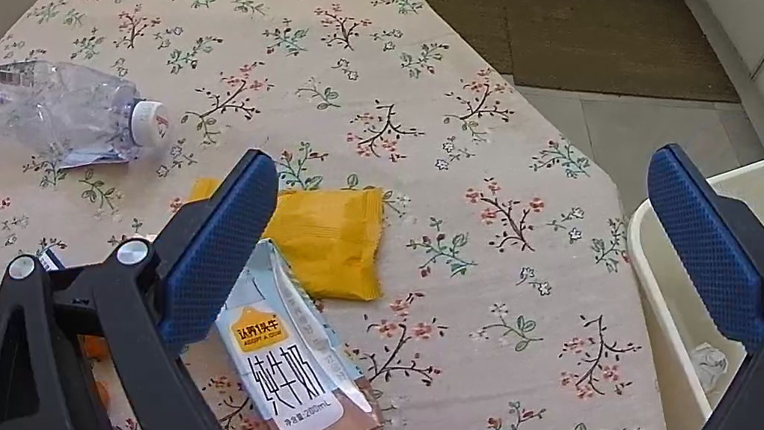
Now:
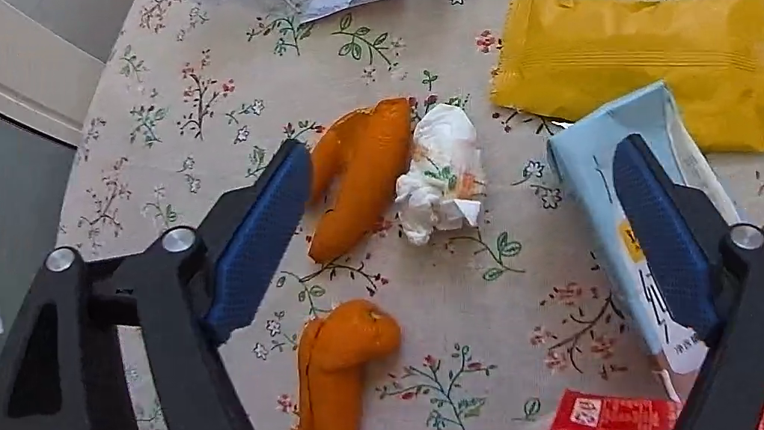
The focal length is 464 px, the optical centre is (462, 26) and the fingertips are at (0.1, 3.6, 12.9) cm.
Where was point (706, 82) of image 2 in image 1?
[320, 248]
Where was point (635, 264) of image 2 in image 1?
[244, 353]
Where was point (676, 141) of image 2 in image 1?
[278, 279]
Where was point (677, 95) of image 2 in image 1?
[288, 252]
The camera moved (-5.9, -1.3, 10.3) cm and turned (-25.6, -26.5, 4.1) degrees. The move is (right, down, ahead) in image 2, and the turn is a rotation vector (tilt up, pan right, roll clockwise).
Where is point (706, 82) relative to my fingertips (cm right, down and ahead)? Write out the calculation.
Same point in image 1: (320, 248)
Lens distortion: too large to triangulate
Depth ≈ 18.0 cm
Right of the camera ≈ 10.6 cm
Down from the camera ≈ 2.4 cm
Offset = (right, down, depth) − fingertips = (10.6, 2.4, 18.0) − (0.1, 3.6, 12.9) = (10.5, -1.2, 5.1) cm
Between the fingers? no
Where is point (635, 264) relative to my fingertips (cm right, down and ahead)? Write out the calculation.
Same point in image 1: (244, 353)
Lens distortion: too large to triangulate
Depth ≈ 13.6 cm
Right of the camera ≈ 5.9 cm
Down from the camera ≈ 8.2 cm
Offset = (right, down, depth) − fingertips = (5.9, 8.2, 13.6) − (0.1, 3.6, 12.9) = (5.8, 4.6, 0.7) cm
Between the fingers? no
